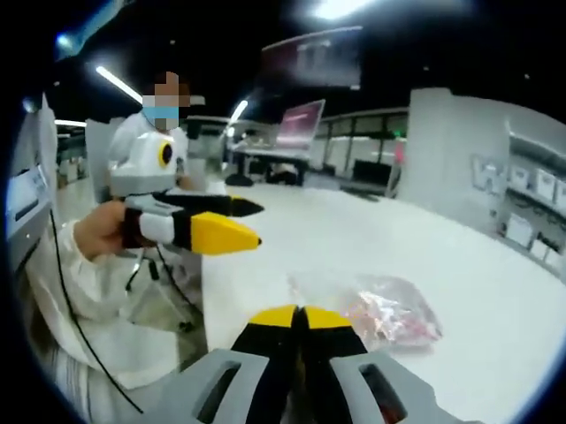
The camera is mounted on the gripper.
Report the depth value at the surface at (409, 267). Answer: Roughly 0.225 m
When you look at this photo, can you tell me which of the two, the surface at (359, 171) or the surface at (176, 317), is positioned farther away from the camera that took it? Answer: The surface at (359, 171)
How much more remote from the camera is the surface at (277, 186) than the surface at (416, 287)? Answer: Roughly 0.505 m
How far away from the viewer does the surface at (339, 309) sit? Answer: Roughly 0.138 m
